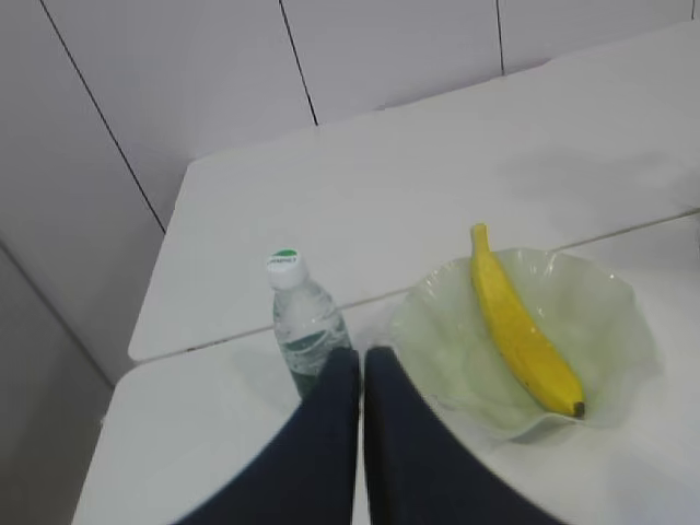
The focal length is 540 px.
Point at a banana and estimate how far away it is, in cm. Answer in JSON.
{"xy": [533, 360], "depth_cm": 44.8}
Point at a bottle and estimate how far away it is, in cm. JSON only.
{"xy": [310, 325], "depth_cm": 42.2}
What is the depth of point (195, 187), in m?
1.02
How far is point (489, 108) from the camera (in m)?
0.99
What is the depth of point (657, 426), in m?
0.42
